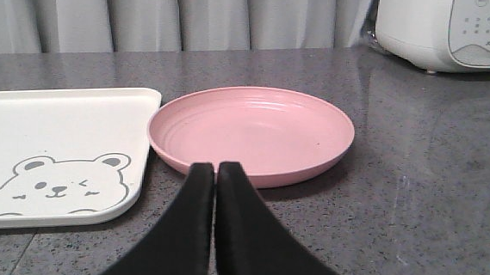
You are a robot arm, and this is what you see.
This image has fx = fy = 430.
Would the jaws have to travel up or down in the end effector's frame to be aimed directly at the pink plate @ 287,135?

down

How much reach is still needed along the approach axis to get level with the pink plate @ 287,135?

29.0 cm

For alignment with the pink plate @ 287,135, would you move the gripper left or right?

right

